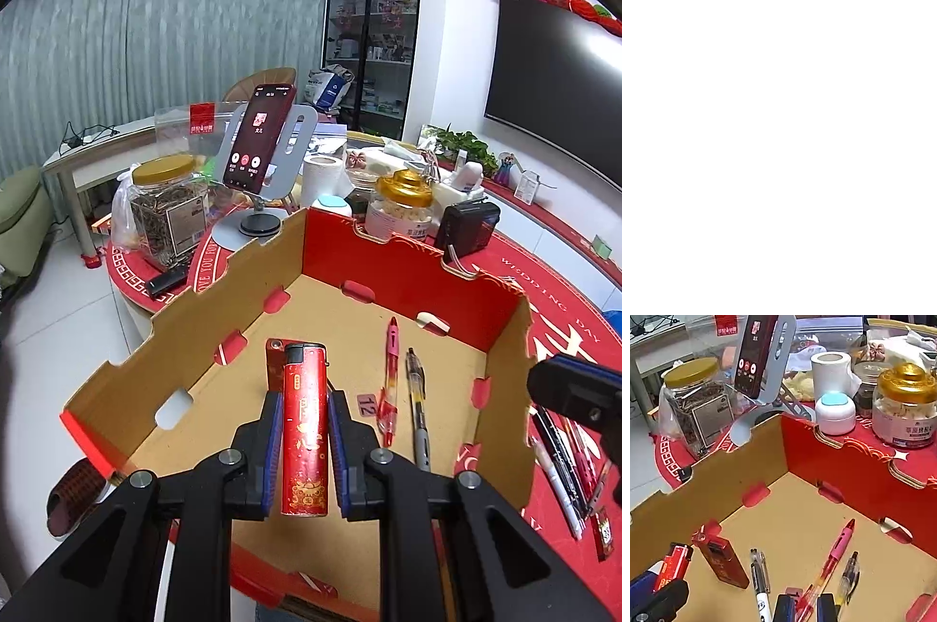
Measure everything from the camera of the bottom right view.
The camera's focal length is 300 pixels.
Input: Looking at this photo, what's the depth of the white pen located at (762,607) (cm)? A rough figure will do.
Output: 25 cm
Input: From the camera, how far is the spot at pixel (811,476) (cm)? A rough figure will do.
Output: 37 cm
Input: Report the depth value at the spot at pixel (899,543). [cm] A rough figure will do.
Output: 29 cm
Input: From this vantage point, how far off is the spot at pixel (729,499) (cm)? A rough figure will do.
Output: 35 cm
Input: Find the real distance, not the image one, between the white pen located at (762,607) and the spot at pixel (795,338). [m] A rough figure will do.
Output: 0.46 m
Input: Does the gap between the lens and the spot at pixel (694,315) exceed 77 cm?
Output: Yep
